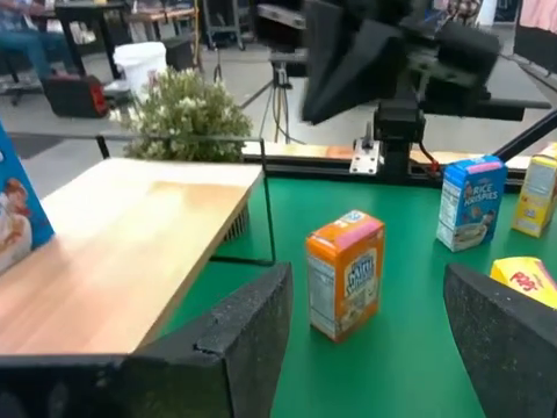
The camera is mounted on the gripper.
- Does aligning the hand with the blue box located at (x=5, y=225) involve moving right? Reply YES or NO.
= NO.
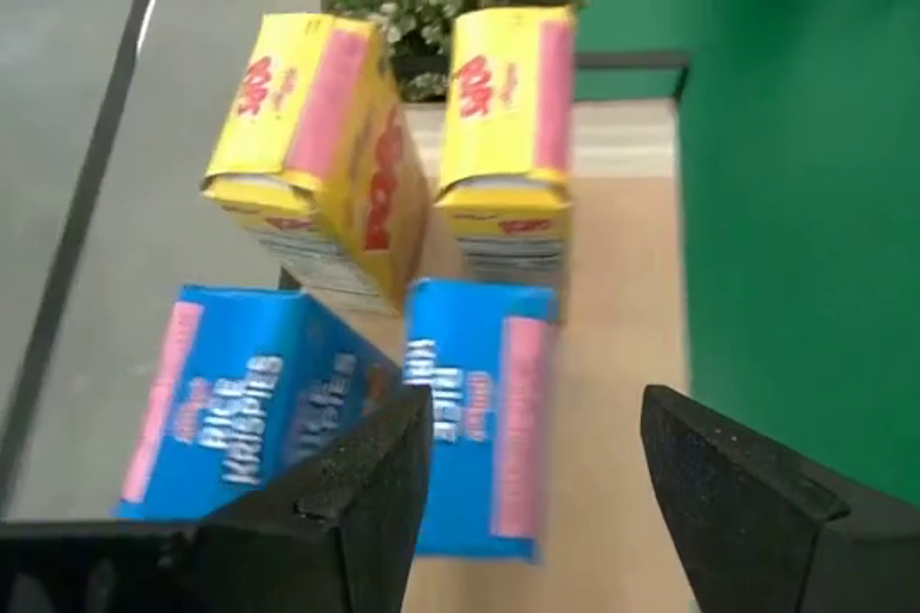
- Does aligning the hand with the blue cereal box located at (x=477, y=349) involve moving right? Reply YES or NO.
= NO.
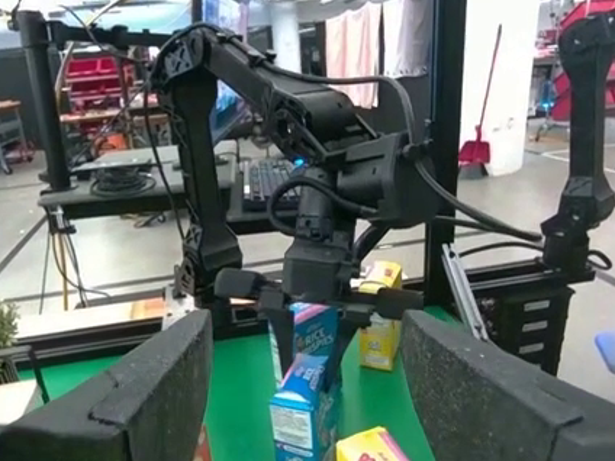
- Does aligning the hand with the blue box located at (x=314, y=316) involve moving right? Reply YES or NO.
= YES.
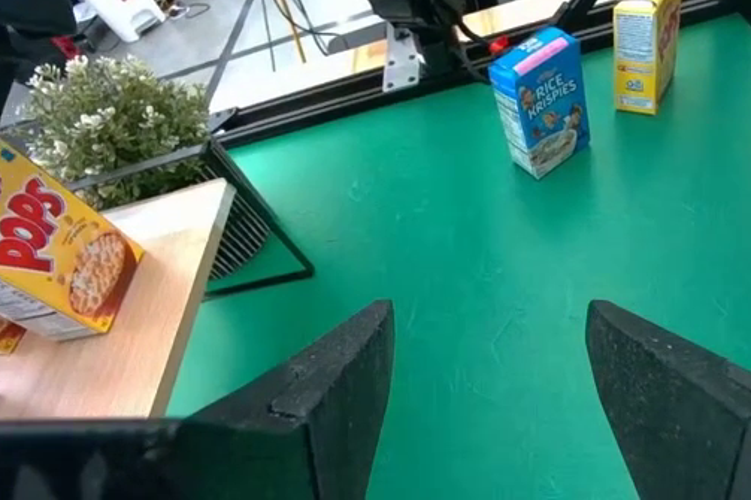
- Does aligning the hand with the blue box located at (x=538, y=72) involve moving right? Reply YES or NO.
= YES.
